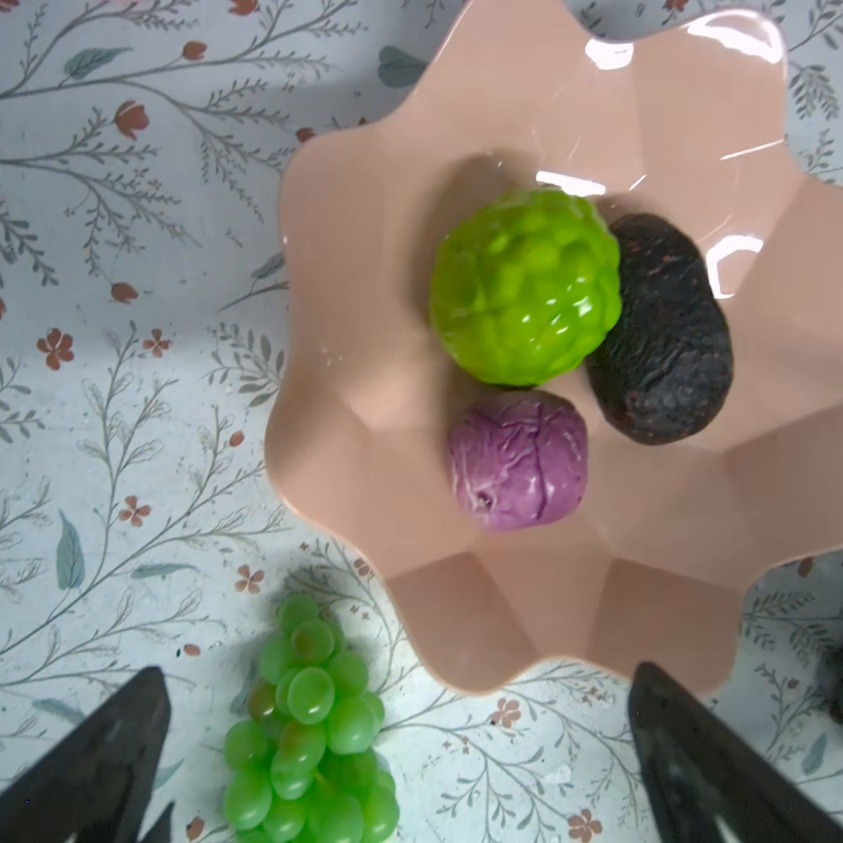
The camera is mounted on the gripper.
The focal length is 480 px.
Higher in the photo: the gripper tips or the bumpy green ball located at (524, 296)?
The bumpy green ball located at (524, 296)
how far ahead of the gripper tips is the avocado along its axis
Roughly 0.110 metres
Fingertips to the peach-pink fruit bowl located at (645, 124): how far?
Roughly 0.222 metres
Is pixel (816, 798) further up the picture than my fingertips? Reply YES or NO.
NO
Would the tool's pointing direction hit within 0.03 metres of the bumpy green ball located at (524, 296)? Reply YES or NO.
NO
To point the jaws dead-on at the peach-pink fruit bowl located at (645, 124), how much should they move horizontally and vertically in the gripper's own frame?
0.107 metres right and 0.103 metres up
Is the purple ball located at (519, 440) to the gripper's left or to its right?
Right
